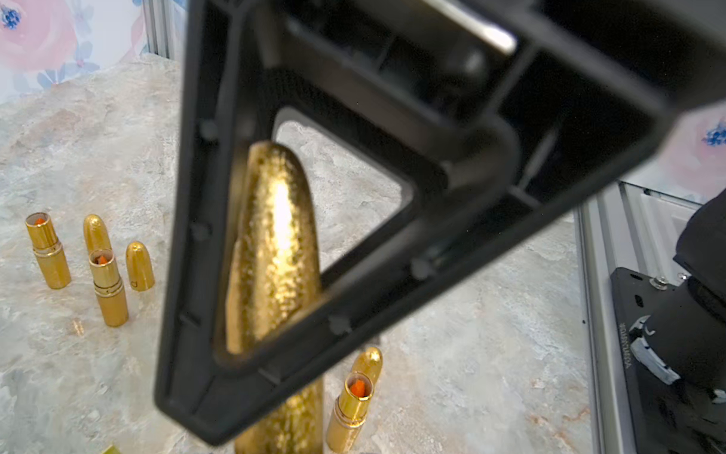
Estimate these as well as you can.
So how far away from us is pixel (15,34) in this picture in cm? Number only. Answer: 46.9
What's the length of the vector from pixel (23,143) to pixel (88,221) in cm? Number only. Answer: 22.1
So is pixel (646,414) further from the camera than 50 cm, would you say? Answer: no
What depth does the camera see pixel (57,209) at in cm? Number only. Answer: 34.4
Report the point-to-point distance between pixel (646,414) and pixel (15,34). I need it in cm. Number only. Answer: 76.7
